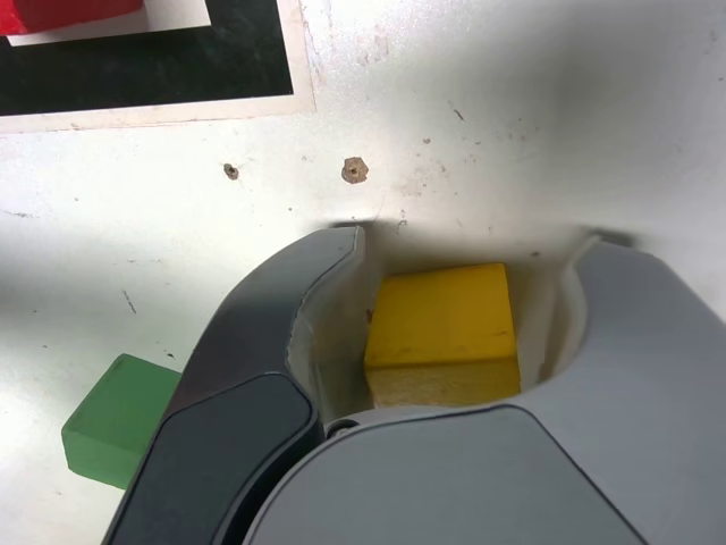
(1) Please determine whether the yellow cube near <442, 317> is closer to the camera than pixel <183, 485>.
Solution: no
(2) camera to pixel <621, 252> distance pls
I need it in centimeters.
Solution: about 9.6 centimeters
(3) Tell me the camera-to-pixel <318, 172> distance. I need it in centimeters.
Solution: about 13.2 centimeters
